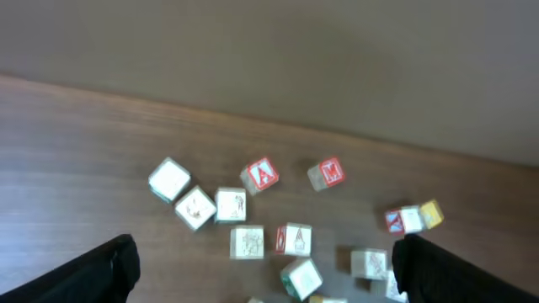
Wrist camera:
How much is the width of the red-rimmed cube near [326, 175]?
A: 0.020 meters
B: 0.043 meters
B
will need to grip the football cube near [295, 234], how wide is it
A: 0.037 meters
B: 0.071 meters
A
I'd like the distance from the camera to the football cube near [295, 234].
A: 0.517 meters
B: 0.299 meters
B
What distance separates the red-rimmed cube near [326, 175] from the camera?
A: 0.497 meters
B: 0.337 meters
B
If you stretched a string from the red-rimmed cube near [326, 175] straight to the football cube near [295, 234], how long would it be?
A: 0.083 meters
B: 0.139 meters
A
